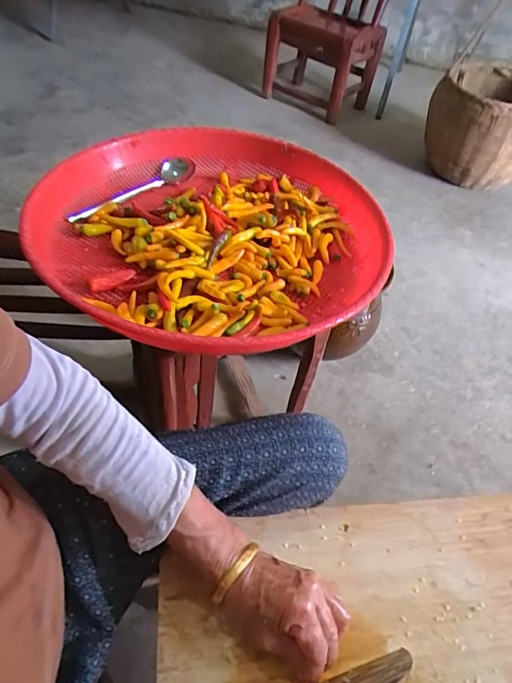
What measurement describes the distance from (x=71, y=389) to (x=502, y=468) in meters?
0.856

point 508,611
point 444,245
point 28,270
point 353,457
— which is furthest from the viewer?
point 444,245

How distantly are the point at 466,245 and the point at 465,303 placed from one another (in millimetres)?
258

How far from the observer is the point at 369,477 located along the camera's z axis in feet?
2.809

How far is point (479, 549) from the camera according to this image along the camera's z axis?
18.95 inches

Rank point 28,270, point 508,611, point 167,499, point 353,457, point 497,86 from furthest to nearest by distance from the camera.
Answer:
point 497,86 → point 353,457 → point 28,270 → point 508,611 → point 167,499

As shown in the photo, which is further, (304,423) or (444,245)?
(444,245)

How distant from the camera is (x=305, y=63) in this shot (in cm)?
240.5

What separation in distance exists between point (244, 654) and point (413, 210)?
1377 millimetres

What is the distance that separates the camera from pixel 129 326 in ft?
1.450

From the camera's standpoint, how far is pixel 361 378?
40.24 inches

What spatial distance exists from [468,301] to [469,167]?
0.517 meters

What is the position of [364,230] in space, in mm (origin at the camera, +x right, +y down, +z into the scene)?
(160, -164, 662)

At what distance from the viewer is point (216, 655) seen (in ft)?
1.301

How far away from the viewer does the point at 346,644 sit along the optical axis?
41.5cm

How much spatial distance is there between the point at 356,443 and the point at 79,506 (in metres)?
0.611

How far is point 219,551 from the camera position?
1.268 ft

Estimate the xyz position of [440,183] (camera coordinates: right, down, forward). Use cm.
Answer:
(64.4, -55.2, 156.3)

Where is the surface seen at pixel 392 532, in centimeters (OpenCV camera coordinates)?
(14.7, 20.4, 48.1)

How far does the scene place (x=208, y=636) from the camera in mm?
404

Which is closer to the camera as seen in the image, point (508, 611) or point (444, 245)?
point (508, 611)

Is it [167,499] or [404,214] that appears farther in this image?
[404,214]

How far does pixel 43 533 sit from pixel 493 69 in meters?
1.829
